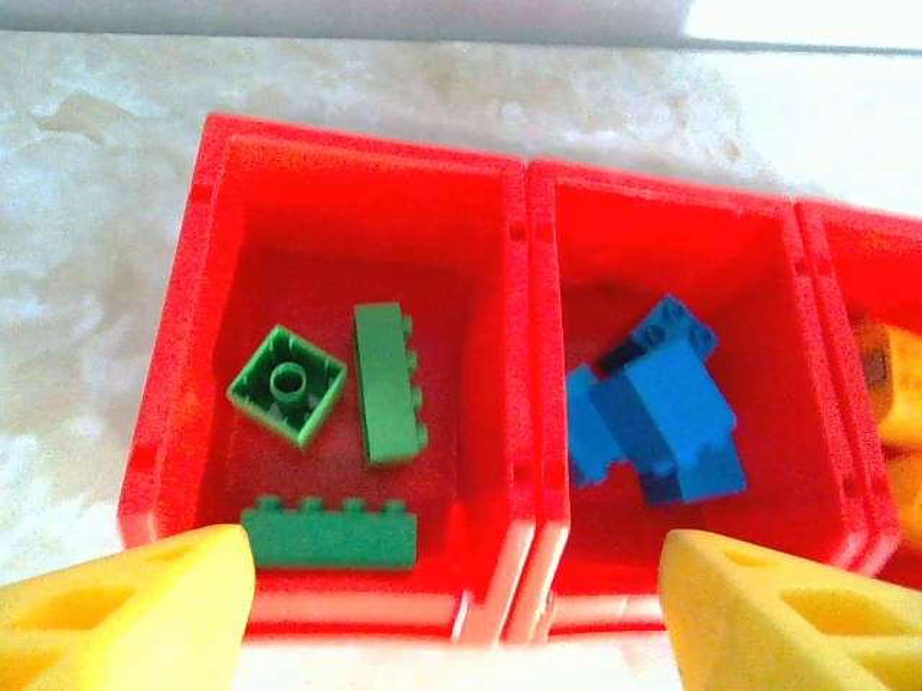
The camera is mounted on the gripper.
- Pushing the blue lego at pixel (594,446) over toward the green lego at pixel (290,385): left or right, camera view?
1. left
2. right
- 1
- To find the green brick at pixel (395,438) in the image after spotting the blue lego at pixel (594,446), should I look left or right?
1. right
2. left
- 2
- I want a half-size crop that includes the blue brick at pixel (664,409). Which half do I discard, left or right?
1. left
2. right
- 1
- From the camera's point of view, which way should the gripper move to reach the blue brick at pixel (664,409), left or right?
1. right
2. left
- 1
